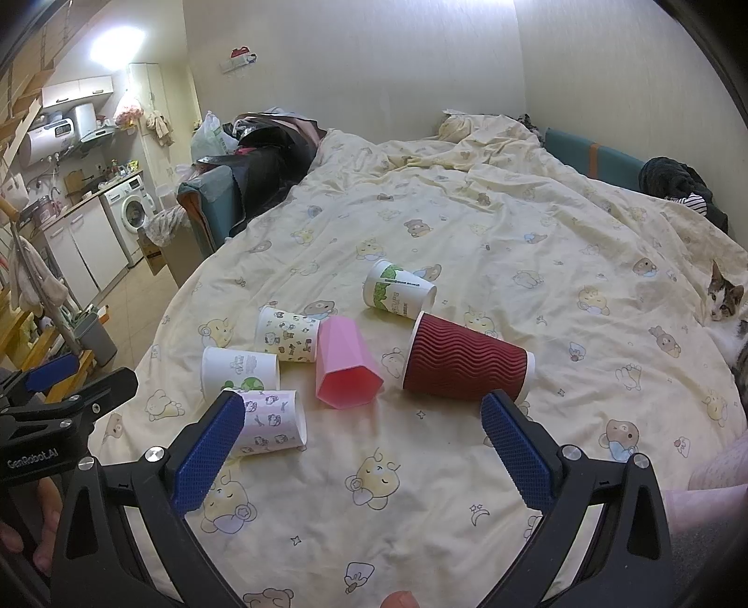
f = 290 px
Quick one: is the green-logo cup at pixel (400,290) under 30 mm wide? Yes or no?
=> No.
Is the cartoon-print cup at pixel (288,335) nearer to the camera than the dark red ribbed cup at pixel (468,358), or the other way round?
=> Going with the dark red ribbed cup.
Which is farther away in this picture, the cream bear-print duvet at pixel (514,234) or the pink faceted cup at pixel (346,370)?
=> The cream bear-print duvet is farther.
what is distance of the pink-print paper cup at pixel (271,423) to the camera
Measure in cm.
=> Around 22.4 cm.
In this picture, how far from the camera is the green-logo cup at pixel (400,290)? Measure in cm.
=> I'd say 36.9 cm.
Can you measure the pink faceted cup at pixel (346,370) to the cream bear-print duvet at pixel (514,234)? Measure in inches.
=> My estimate is 18.4 in.
